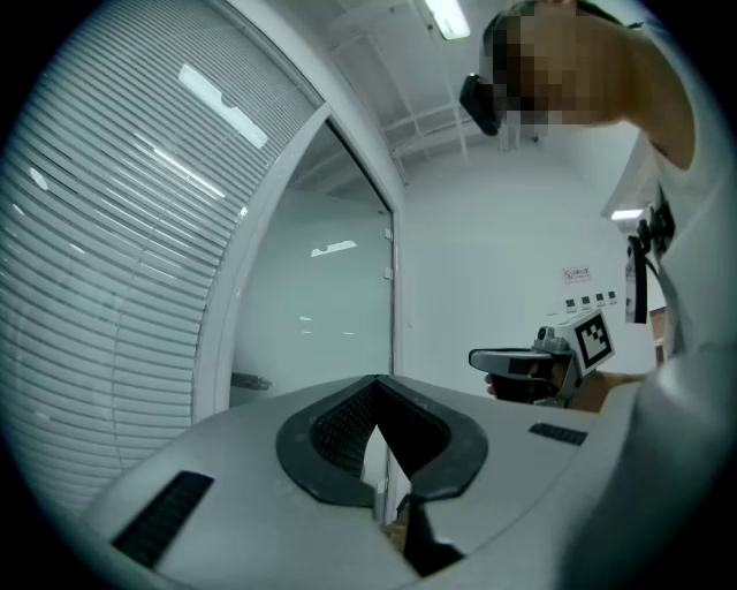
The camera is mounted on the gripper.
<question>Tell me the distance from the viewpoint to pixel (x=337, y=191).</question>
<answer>About 80.2 cm.</answer>
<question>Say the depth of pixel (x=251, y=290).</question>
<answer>About 39.8 cm.</answer>
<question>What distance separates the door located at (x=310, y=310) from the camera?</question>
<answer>About 56.9 cm.</answer>
